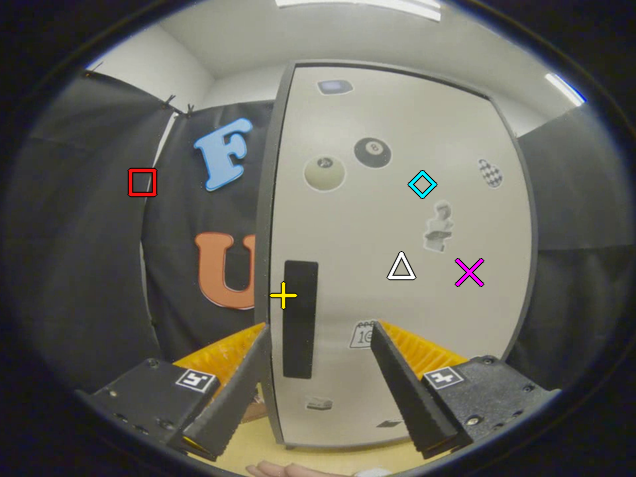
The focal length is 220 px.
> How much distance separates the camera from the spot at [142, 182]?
About 28.0in.
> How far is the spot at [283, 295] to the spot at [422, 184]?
About 7.9in.
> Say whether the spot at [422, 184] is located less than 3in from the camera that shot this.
No.
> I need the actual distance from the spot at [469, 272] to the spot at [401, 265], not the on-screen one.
About 3.6in.
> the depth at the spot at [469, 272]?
About 8.0in.
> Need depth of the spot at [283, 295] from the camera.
About 8.0in.
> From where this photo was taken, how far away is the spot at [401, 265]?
About 8.1in.
